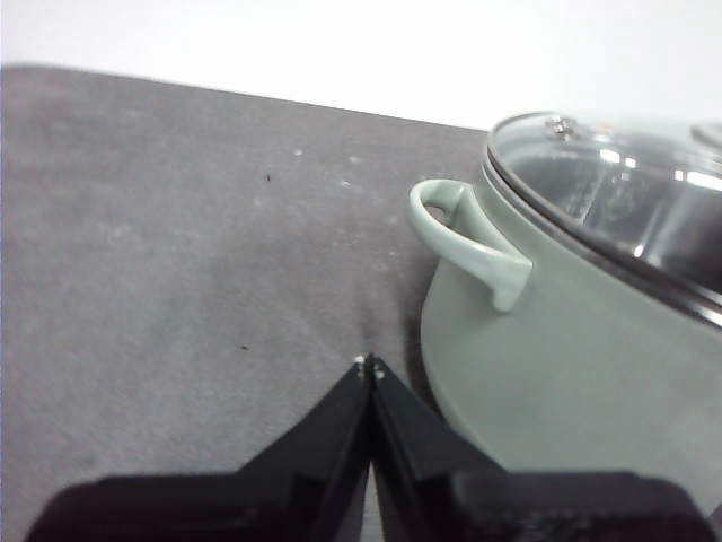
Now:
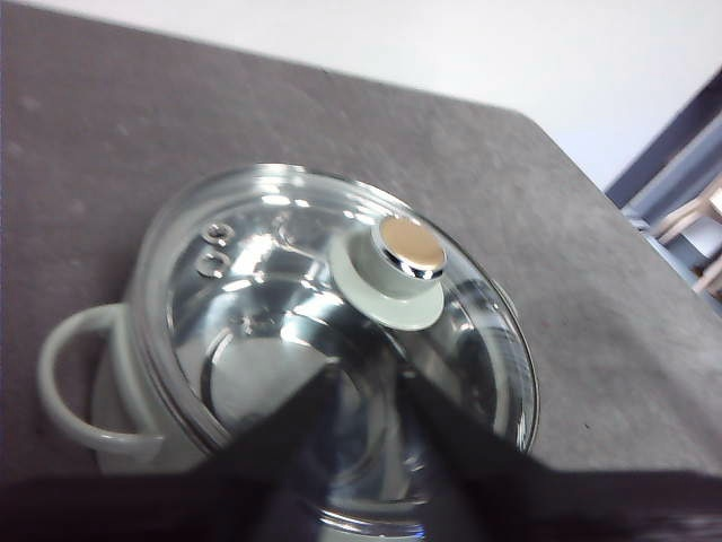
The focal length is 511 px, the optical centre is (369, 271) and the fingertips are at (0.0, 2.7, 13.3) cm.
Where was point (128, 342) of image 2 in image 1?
[482, 199]
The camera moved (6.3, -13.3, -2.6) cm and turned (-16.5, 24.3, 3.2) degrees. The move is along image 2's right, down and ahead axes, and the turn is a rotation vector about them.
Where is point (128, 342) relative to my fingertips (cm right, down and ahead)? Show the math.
Same point in image 1: (482, 199)
Lens distortion: small
Corrected for the turn = (482, 199) rotated by (16.5, -24.3, -3.2) degrees = (252, 35)
Shift in y = 35 - 342 = -307 px
Pixels from centre = 35 - 271 = -236 px
Depth = (focal length × move down - pixels from centre × move ahead) / shift = (511 × (-13.3) - (-236) × (-2.6)) / (-307) = (-6796.3 - 613.6) / (-307) = -7409.9 / (-307) = 24.1 cm
Right of the camera = (x - centre x) × depth / focal length = (128 - 369) × 24.1 / 511 = -11.4 cm
Down from the camera = (y - centre y) × depth / focal length = (342 - 271) × 24.1 / 511 = 3.3 cm
Offset = (right, down, depth) - fingertips = (-11.4, 3.3, 24.1) - (0.0, 2.7, 13.3) = (-11.4, 0.6, 10.8) cm
Is that point where the fingertips would close? no
